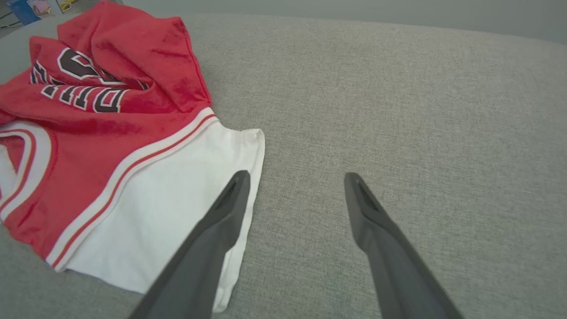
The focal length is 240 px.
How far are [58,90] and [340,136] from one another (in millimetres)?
268

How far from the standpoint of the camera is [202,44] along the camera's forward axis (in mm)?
308

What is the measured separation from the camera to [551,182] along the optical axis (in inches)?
6.42

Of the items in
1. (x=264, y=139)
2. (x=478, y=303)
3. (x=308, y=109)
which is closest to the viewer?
(x=478, y=303)

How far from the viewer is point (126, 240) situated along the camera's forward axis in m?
0.17

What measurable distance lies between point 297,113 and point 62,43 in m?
0.27

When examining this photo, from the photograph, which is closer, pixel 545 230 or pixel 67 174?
pixel 545 230

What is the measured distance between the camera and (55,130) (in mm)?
226

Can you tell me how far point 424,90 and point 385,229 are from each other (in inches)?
7.95

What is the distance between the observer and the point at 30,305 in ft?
0.52

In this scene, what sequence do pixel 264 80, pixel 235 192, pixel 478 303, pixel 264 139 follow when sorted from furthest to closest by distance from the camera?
pixel 264 80
pixel 264 139
pixel 478 303
pixel 235 192

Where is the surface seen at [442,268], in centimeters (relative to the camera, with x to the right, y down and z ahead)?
(9.7, 6.7, 14.0)

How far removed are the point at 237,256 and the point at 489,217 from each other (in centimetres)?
17.1

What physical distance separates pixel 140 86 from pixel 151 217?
0.443 ft

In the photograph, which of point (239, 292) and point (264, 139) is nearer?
point (239, 292)

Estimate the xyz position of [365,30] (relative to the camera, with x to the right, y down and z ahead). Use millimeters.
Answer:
(112, -176, 314)

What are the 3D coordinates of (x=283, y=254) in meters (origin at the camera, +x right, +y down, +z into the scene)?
(0.000, 0.062, 0.154)

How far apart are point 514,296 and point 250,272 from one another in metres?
0.16

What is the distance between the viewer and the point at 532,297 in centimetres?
12.7

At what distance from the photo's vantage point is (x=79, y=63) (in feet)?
0.79

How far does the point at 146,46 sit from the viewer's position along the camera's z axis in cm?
20.9

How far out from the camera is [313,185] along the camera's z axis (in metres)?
0.18

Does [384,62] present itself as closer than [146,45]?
No
